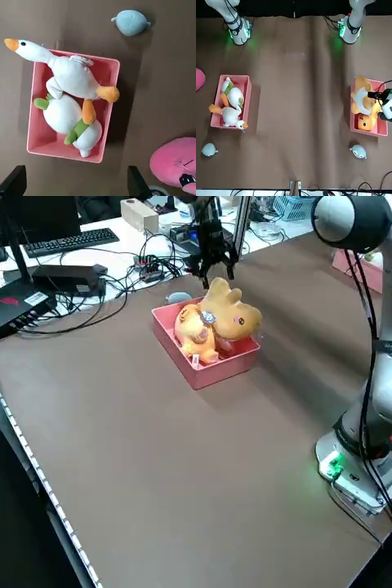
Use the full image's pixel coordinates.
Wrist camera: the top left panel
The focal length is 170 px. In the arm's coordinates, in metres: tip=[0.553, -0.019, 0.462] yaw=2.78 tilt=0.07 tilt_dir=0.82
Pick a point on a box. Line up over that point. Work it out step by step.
Box: at (34, 137)
Spot straight below the gripper: (88, 102)
Offset right in the picture ~ -0.180 m
Offset up in the picture ~ -0.115 m
Picture right, in the arm's axes = (cos(yaw), sin(yaw)) = (cos(2.78), sin(2.78)) = (-0.935, 0.354)
Picture up, in the arm's axes = (-sin(yaw), cos(yaw)) = (-0.354, -0.935)
Move = offset right * picture right + offset up * picture up = -0.180 * (-0.935, 0.354) + (-0.115) * (-0.354, -0.935) = (0.209, 0.044) m
Goal = tip + move = (0.553, -0.019) + (0.209, 0.044) = (0.762, 0.025) m
Length of the move = sqrt(0.209**2 + 0.044**2) = 0.214 m
Already lined up (within 0.02 m)? 0.214 >= 0.02, so no
